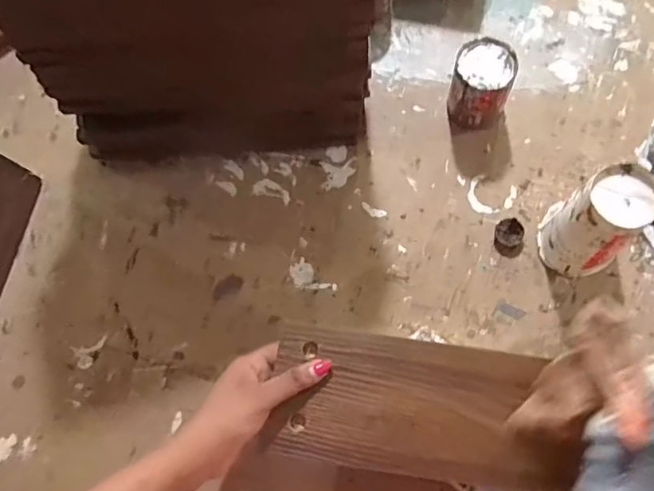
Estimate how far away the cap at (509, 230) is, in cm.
55.4
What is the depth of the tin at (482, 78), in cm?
56.5
